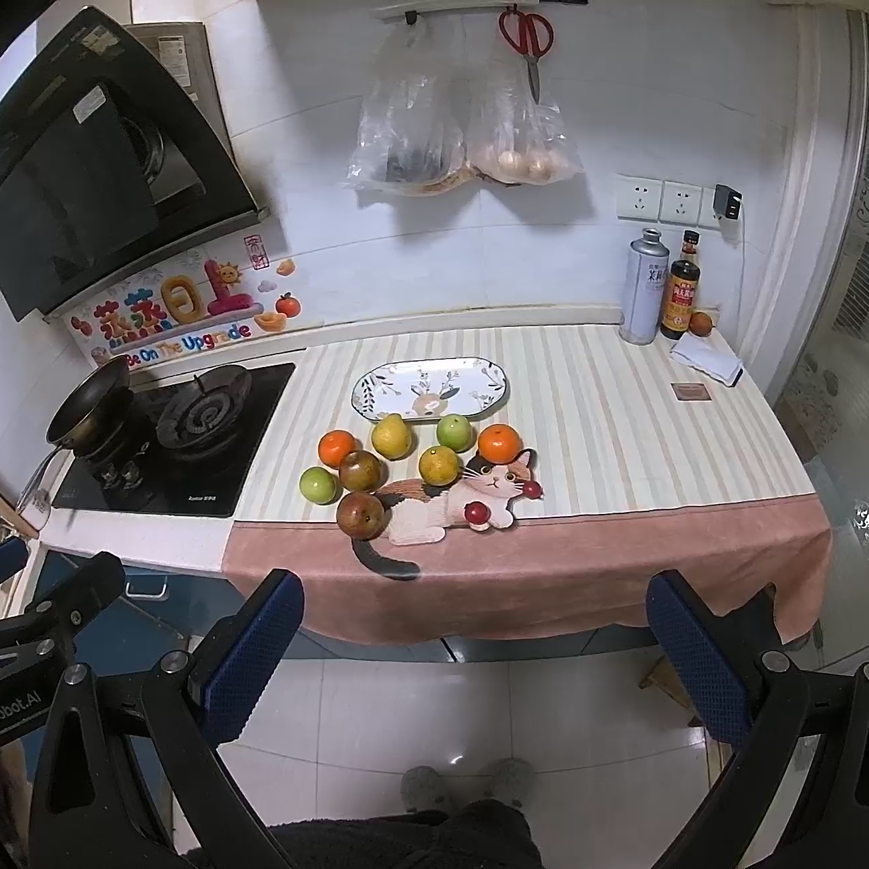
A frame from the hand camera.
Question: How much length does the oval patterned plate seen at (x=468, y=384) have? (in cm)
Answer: 28.1 cm

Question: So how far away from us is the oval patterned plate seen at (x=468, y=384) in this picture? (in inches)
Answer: 29.3 in

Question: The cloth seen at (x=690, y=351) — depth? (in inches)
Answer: 29.8 in

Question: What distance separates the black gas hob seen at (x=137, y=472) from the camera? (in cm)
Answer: 65.2 cm

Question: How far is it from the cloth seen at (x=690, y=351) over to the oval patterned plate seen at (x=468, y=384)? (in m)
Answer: 0.469 m

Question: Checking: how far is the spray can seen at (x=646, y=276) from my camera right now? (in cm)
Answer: 68.5 cm

